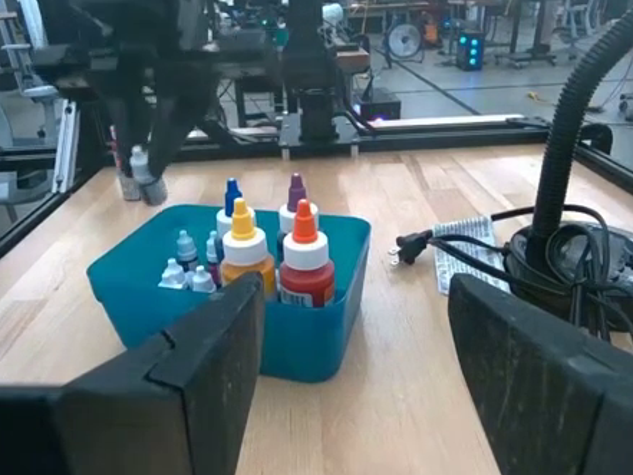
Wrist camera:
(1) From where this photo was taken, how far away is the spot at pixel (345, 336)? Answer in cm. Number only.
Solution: 31
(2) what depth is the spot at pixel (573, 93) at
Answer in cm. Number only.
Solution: 34
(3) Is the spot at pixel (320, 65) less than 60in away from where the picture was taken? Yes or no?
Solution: Yes
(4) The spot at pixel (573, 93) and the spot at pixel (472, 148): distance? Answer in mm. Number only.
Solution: 400
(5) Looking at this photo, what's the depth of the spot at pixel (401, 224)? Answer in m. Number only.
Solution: 0.51
